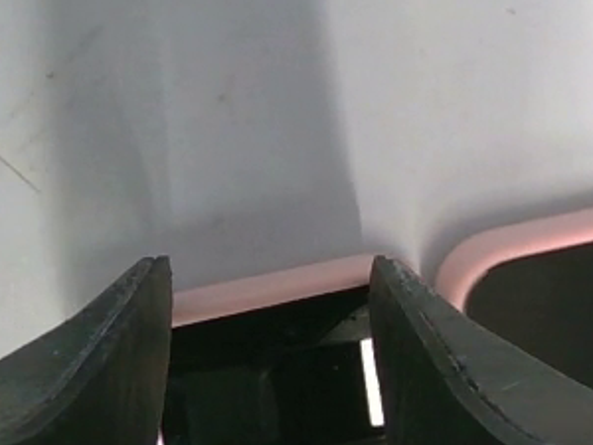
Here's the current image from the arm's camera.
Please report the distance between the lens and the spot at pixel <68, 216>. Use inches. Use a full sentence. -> In camera coordinates, the spot at pixel <68, 216> has a depth of 6.0 inches.
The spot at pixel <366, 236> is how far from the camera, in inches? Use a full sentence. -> Along the camera's viewing axis, the spot at pixel <366, 236> is 6.4 inches out.
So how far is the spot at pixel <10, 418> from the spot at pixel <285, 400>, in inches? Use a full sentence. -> In the real scene, the spot at pixel <10, 418> and the spot at pixel <285, 400> are separated by 3.4 inches, point to point.
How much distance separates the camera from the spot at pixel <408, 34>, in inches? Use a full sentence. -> The camera is separated from the spot at pixel <408, 34> by 6.0 inches.
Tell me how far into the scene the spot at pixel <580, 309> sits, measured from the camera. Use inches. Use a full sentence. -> The distance between the camera and the spot at pixel <580, 309> comes out to 6.5 inches.
